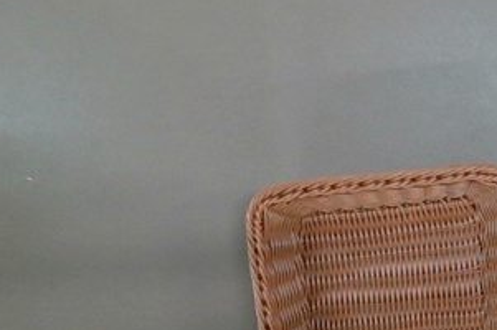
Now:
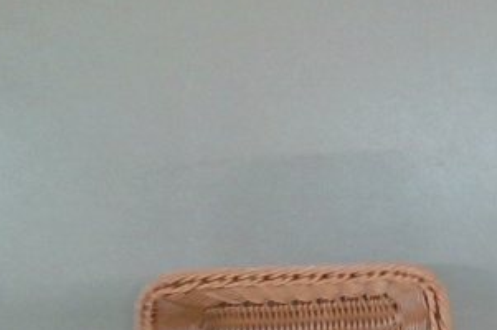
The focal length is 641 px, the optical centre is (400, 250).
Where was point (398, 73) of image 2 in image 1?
out of view
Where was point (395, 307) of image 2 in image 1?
[474, 207]
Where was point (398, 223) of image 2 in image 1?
[473, 130]
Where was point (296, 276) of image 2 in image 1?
[387, 181]
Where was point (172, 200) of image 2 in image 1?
[265, 120]
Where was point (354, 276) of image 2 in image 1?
[440, 178]
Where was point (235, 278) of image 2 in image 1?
[332, 186]
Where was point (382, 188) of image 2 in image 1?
[457, 98]
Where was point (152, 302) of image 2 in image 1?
[260, 212]
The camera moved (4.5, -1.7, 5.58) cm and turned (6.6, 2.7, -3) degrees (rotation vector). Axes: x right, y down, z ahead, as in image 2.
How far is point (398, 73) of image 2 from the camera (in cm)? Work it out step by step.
Same point in image 1: out of view, so can't triangulate
Depth by eye ≈ 54.2 cm
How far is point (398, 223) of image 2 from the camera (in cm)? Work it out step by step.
Same point in image 1: (473, 130)
Lens distortion: small
Without the rotation = (473, 130) rotated by (-6.6, -2.7, 3) degrees = (446, 209)
Shift in x = 446 − 398 = 48 px
Pixels from centre = 446 − 400 = 46 px
Depth = (focal length × move right − pixels from centre × move ahead) ÷ shift = (641 × 4.5 − 46 × 5.58) ÷ 48 = (2884.5 − 256.68) ÷ 48 = 2627.82 ÷ 48 = 54.7 cm
